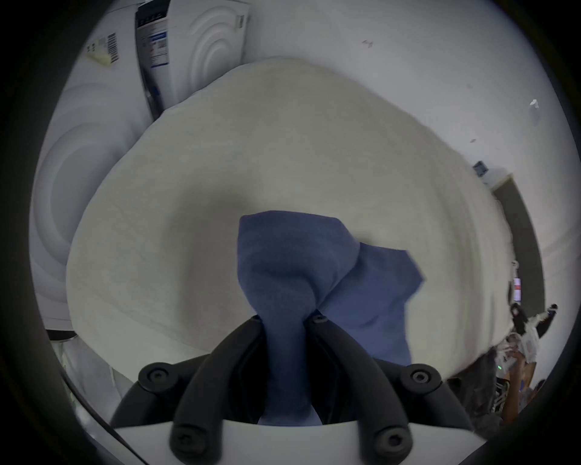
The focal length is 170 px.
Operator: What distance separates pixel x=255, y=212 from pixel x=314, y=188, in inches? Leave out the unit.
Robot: 3.4
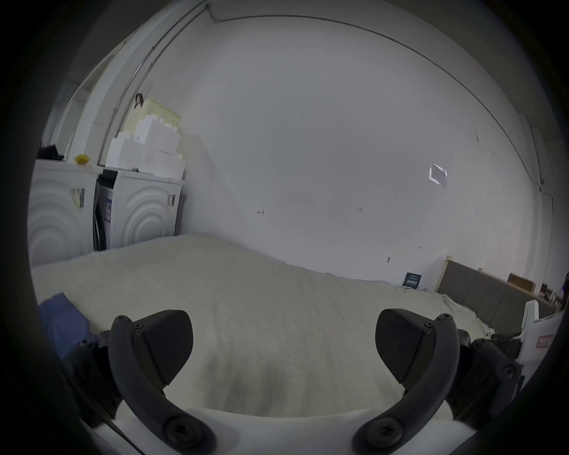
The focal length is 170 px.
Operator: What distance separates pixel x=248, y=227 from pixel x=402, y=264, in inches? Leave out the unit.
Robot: 46.2
